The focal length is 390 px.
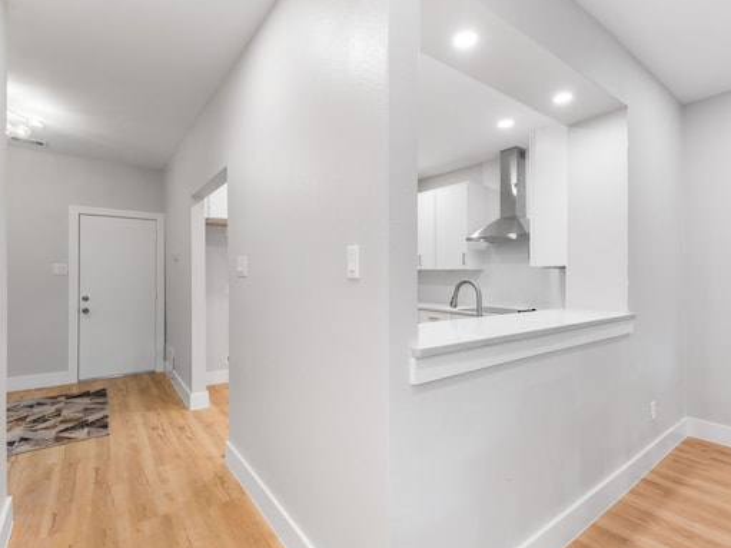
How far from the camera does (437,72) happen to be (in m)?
2.47

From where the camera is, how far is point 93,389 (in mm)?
4273

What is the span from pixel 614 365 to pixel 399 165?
1.77 metres

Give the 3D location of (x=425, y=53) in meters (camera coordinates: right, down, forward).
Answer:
(0.28, -1.01, 1.77)

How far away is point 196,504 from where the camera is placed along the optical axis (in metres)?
2.16

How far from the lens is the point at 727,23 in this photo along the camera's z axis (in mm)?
1984

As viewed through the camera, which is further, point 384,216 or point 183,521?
point 183,521

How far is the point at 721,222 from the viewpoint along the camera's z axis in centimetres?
277

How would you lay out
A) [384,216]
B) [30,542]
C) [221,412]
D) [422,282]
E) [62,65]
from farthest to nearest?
[422,282]
[221,412]
[62,65]
[30,542]
[384,216]

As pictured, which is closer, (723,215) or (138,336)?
(723,215)

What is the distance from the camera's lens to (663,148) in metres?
2.62

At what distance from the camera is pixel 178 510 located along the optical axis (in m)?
2.11

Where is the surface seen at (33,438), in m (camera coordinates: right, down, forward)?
(-2.53, 1.26, 3.06)

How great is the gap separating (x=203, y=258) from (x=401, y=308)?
2947 mm

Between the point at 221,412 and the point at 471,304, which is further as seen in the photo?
the point at 471,304

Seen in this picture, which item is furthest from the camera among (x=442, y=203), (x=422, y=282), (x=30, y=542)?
(x=422, y=282)

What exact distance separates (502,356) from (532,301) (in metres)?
2.82

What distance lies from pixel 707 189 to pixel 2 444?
4623 millimetres

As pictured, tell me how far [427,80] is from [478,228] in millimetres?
2079

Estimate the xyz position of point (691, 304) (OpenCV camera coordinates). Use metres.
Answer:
(2.53, 0.23, 2.92)

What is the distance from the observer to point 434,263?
461 cm

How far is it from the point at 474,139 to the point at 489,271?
149cm

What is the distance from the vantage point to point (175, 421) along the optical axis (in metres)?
3.38
